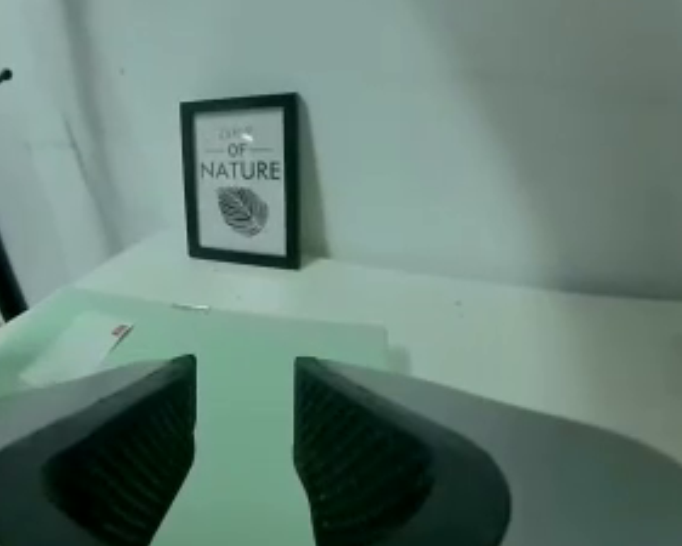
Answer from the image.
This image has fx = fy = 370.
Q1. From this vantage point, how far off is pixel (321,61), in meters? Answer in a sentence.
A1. The distance from the camera to pixel (321,61) is 0.340m.

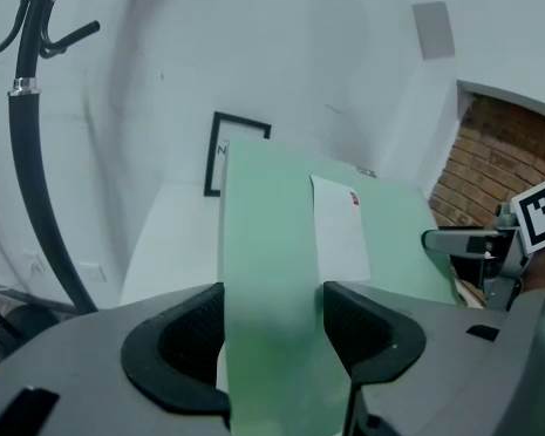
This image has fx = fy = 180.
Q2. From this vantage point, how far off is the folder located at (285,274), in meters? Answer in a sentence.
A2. The distance from the camera to the folder located at (285,274) is 0.102m.

